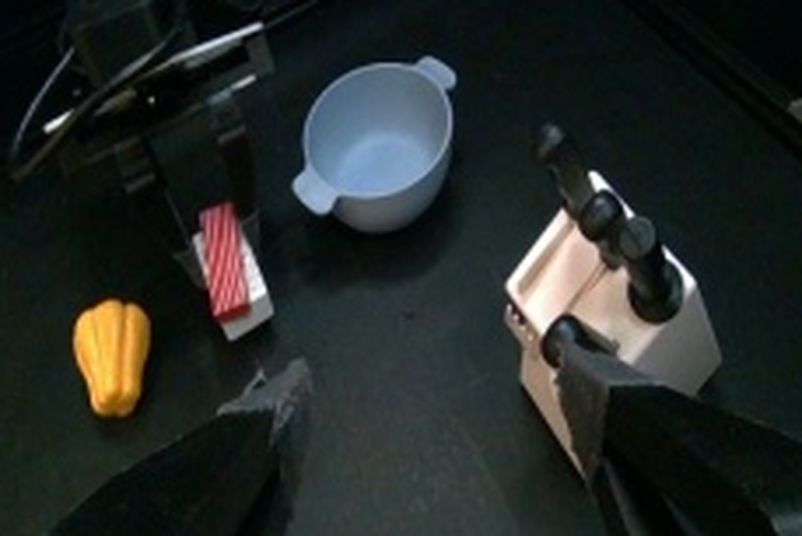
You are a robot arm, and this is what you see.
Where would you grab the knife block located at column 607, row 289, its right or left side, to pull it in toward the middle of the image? left
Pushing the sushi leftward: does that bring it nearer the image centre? no
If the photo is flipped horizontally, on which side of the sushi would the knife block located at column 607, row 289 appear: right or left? left
